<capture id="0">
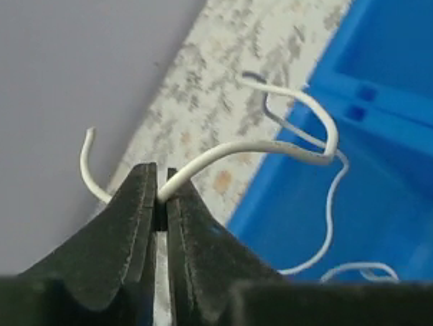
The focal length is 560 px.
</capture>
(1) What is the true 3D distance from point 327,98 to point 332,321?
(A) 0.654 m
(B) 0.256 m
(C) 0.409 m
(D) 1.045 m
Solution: (B)
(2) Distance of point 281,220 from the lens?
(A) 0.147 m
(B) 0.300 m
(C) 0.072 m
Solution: (B)
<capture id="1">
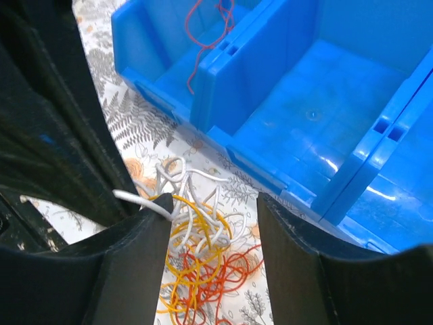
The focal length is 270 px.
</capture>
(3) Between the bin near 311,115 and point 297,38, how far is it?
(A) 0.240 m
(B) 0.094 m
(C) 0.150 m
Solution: (B)
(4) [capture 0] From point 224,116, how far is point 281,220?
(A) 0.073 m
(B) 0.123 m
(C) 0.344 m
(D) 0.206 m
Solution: (D)
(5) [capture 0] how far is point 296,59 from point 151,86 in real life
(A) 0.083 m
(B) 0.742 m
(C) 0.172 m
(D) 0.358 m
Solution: (C)
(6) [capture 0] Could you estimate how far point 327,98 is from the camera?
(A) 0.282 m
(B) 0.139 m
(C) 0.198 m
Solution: (A)
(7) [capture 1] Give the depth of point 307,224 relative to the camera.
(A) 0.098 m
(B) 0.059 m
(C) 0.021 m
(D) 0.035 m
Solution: (A)
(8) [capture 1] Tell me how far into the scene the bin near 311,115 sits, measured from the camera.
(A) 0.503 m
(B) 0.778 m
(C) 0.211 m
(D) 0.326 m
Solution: (D)
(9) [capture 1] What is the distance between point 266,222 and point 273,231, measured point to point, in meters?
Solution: 0.012 m
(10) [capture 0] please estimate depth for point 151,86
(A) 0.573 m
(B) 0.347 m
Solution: (A)
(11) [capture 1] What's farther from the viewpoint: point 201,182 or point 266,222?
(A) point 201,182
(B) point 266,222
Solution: (A)
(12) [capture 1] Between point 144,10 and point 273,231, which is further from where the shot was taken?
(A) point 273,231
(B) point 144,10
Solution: (B)
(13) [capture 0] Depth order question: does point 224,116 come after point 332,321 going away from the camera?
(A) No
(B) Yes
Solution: (B)
